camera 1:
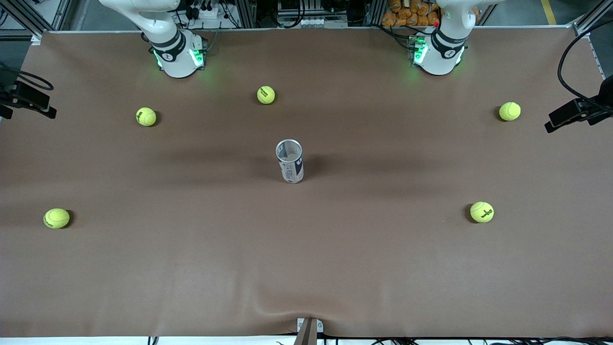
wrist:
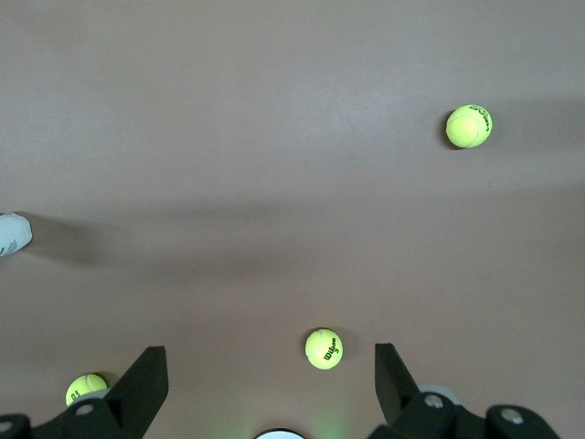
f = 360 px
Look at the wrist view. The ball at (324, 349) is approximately 0.069 m in width.
